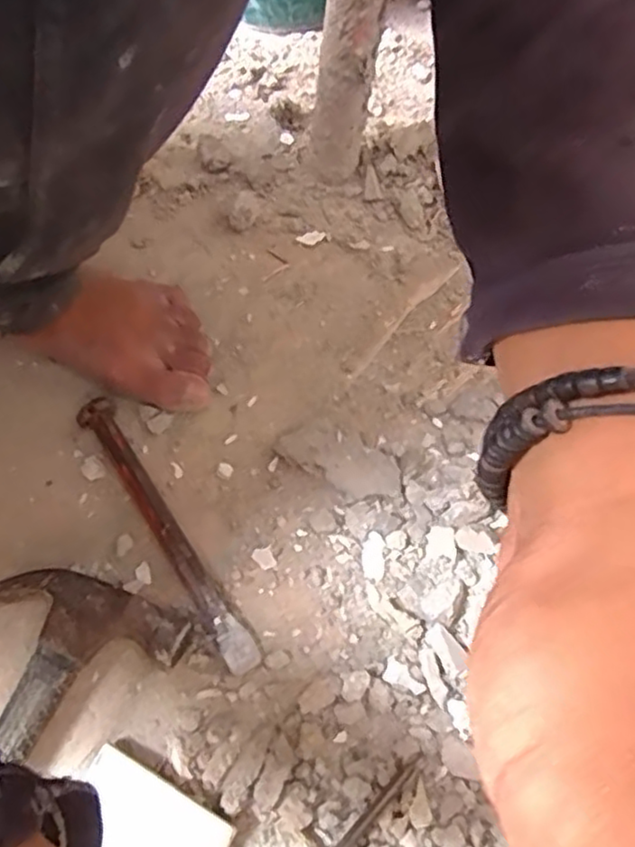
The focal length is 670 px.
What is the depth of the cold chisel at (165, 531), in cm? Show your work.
Edges: (88, 401), (251, 668)
Actual size: about 19.9 cm
Size in pixels = sqrt((251 - 88)^2 + (668 - 401)^2) = 313 px
Distance = focal length * actual size / size in pixels = 670 * 19.9 / 313 = 42.6 cm
